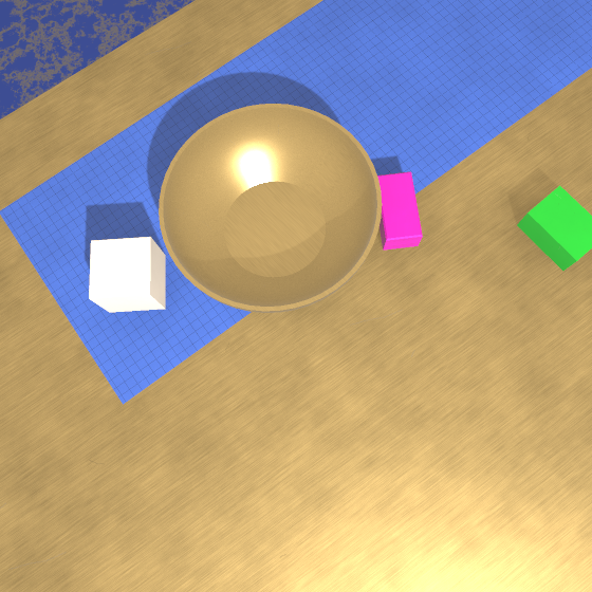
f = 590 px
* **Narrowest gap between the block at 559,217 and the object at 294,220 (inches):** 5.7
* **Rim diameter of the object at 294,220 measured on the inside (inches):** 7.6
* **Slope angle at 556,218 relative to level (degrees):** 0
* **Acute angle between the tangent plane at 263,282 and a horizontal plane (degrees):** 36
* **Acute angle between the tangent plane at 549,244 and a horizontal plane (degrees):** 90
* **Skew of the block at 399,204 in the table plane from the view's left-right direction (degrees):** 84
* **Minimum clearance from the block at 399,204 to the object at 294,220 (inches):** 0.7
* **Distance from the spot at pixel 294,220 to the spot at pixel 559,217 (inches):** 9.9
